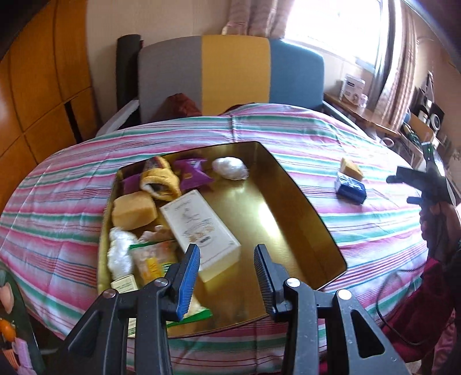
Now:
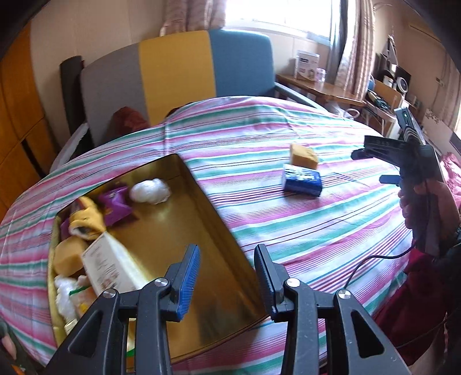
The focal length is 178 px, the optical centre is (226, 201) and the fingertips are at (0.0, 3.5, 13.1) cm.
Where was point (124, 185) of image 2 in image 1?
[201, 157]
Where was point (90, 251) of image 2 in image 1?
[175, 205]
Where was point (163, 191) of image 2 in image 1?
[243, 170]
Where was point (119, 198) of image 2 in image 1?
[200, 166]
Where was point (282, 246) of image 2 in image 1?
[336, 234]
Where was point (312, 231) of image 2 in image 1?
[357, 229]
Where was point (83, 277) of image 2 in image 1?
[150, 233]
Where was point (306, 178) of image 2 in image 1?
[355, 186]
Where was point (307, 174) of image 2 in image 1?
[355, 184]
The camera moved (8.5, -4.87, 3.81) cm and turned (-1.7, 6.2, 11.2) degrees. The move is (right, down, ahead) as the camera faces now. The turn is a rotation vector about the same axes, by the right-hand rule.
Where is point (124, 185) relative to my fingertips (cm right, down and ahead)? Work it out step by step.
Match in image 1: (201, 157)
Lens distortion: too large to triangulate
Depth by eye ≈ 27.2 cm
Right of the camera ≈ -17.9 cm
Down from the camera ≈ -2.7 cm
From the fingertips = (right, down, depth) - fingertips = (-17.9, -2.7, 27.2) - (0.0, 3.5, 13.1) = (-17.9, -6.2, 14.1) cm
Between the fingers? no
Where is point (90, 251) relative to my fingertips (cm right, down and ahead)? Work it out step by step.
Match in image 1: (175, 205)
Lens distortion: too large to triangulate
Depth by eye ≈ 16.6 cm
Right of the camera ≈ -16.9 cm
Down from the camera ≈ 6.2 cm
From the fingertips = (right, down, depth) - fingertips = (-16.9, 6.2, 16.6) - (0.0, 3.5, 13.1) = (-16.9, 2.7, 3.5) cm
Between the fingers? no
